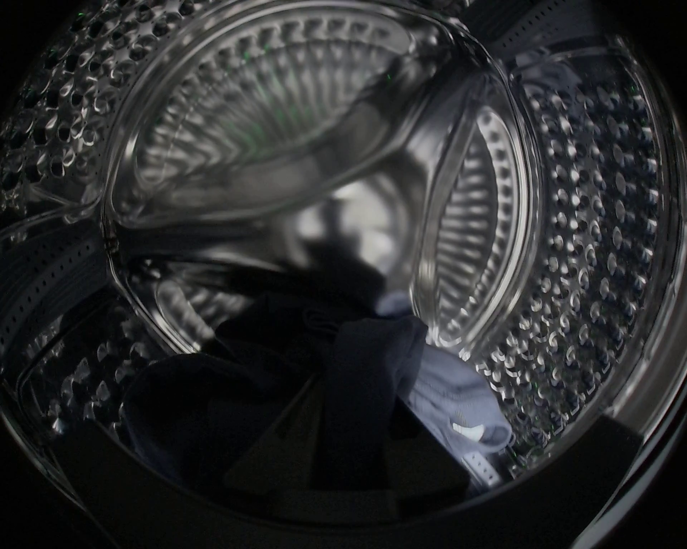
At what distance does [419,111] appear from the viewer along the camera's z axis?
98 millimetres

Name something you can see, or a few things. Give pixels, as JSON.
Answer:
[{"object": "drum", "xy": [586, 214]}]
